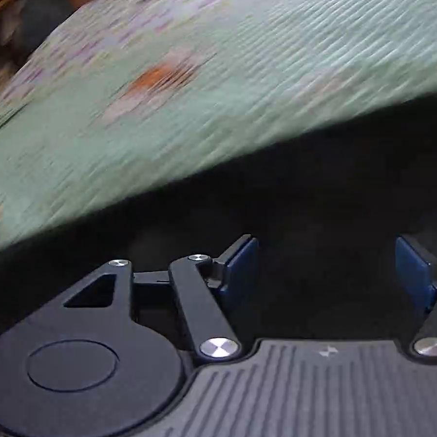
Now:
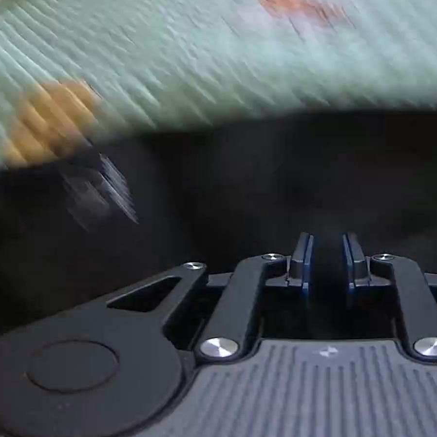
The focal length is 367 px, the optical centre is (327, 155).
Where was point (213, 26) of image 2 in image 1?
[80, 132]
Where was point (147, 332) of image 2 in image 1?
on the gripper
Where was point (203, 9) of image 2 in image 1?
[83, 115]
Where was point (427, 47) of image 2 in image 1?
[255, 79]
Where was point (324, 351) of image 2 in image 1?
on the gripper
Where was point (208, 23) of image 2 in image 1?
[78, 129]
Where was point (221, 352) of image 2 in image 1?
on the gripper
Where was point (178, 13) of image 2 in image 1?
[67, 125]
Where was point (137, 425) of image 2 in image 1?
on the gripper
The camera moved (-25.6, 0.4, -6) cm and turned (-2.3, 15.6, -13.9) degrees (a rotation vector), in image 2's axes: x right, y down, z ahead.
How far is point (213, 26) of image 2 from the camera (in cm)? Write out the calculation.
Same point in image 1: (80, 132)
Lens distortion: too large to triangulate
Estimated depth: about 33.3 cm
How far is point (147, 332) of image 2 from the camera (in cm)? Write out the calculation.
Same point in image 1: it moves with the camera, so can't triangulate
Estimated depth: about 6.3 cm
